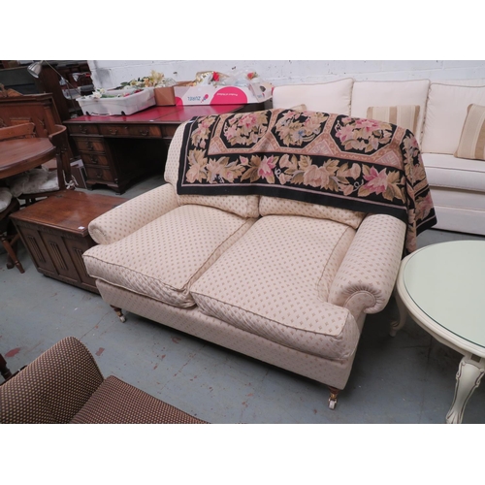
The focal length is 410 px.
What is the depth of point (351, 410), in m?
1.644
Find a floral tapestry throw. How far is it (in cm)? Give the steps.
Pixel: (308, 163)
Edges: (182, 144), (427, 182)
Apparent span = √((427 - 182)² + (182 - 144)²) = 248 px
Actual span ≈ 114.5 cm
Distance = focal length × actual span / apparent span = 410 × 114.5 / 248 = 189.3 cm
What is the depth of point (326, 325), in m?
1.479
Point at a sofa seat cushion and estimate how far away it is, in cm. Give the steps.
Pixel: (167, 252)
Edges: (95, 277), (254, 219)
Apparent span = √((254 - 95)² + (277 - 219)²) = 169 px
Actual span ≈ 77.4 cm
Distance = focal length × actual span / apparent span = 410 × 77.4 / 169 = 187.8 cm
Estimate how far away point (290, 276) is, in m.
1.664
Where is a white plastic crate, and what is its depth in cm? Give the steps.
Pixel: (117, 103)
Edges: (80, 107), (154, 99)
Apparent span = √((154 - 80)² + (107 - 99)²) = 74 px
Actual span ≈ 56.5 cm
Distance = focal length × actual span / apparent span = 410 × 56.5 / 74 = 313.0 cm
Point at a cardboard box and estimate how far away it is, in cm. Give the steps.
Pixel: (223, 94)
Edges: (175, 96), (272, 92)
Apparent span = √((272 - 175)² + (96 - 92)²) = 97 px
Actual span ≈ 70.2 cm
Distance = focal length × actual span / apparent span = 410 × 70.2 / 97 = 296.7 cm
